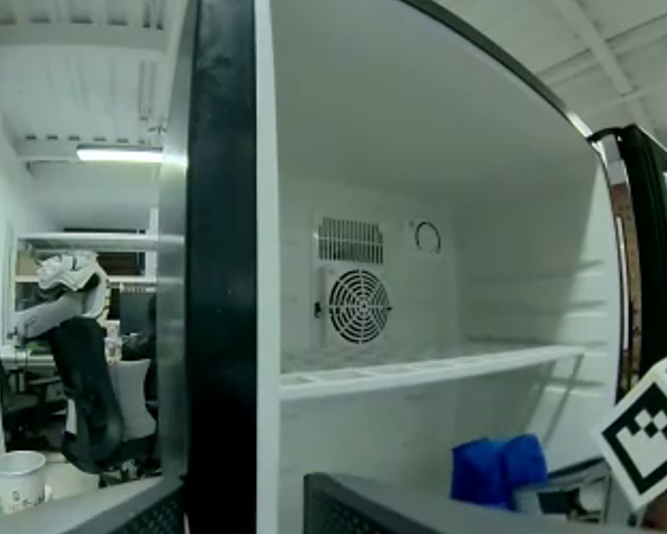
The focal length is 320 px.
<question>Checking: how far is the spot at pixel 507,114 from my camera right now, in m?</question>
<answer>~0.252 m</answer>
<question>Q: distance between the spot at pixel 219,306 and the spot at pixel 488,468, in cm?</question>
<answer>~30.9 cm</answer>
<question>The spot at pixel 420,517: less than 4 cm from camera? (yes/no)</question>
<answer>no</answer>
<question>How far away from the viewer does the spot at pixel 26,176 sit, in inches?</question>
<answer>~93.3 in</answer>
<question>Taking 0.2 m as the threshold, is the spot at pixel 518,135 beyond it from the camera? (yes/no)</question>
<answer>yes</answer>
